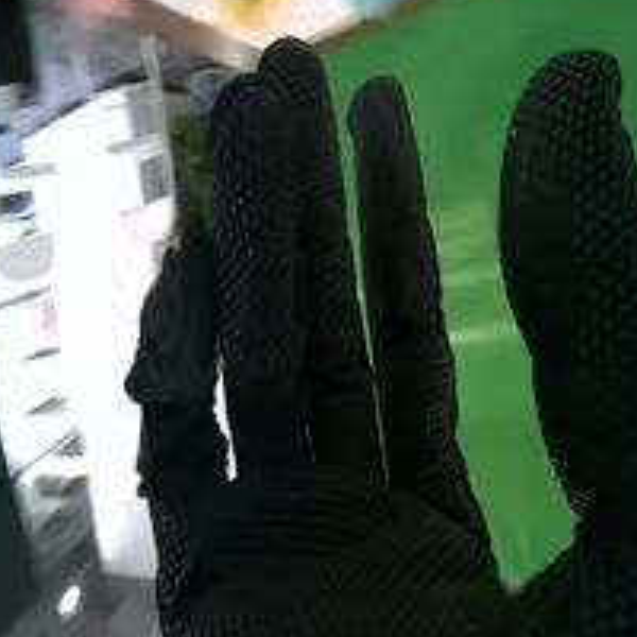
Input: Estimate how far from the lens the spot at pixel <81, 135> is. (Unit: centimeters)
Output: About 274.6cm.
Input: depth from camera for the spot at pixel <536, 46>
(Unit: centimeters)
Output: It's about 103.0cm away.
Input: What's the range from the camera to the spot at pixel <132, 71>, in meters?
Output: About 2.604m from the camera.
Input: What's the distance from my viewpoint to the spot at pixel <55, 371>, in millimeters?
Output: Approximately 3526mm.
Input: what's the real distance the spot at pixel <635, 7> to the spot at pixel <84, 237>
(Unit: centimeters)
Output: approx 332.7cm
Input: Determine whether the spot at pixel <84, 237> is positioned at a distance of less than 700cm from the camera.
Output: yes
